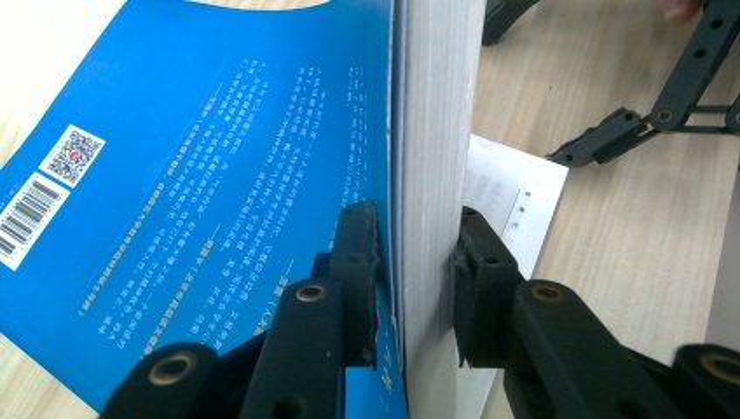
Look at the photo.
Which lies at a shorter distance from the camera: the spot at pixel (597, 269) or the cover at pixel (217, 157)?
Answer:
spot at pixel (597, 269)
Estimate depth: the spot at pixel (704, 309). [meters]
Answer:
0.171
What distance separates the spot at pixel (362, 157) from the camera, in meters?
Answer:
0.203
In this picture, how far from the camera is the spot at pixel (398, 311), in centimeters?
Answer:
9.0
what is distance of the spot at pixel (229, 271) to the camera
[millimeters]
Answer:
191
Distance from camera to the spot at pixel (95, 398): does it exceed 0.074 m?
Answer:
Yes
